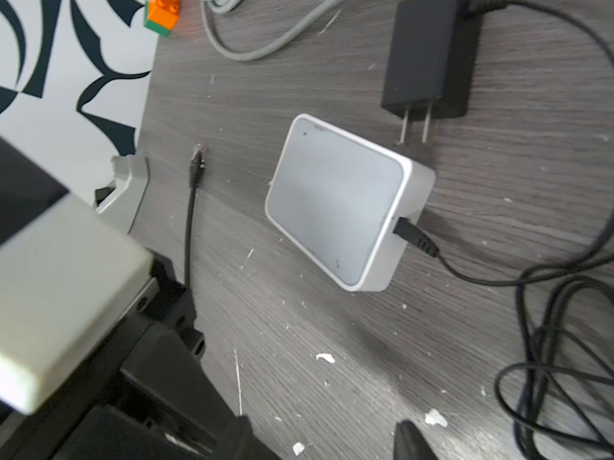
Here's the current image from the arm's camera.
Input: Please indicate whether the robot's gripper is to the left or right of the black adapter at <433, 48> in the image.
[1] right [2] left
Output: [2] left
Input: Where is the small white box at <347, 185> vertically in the frame compared to the black adapter, up or down?
[1] down [2] up
Output: [1] down
Input: Would the gripper fingertips overshoot the small white box at <347, 185> given a forward move of 4.9 cm?
[1] Yes [2] No
Output: [2] No
Input: Tell me if the small white box at <347, 185> is on the left or right side of the fingertips as seen in the image.
[1] right [2] left
Output: [1] right
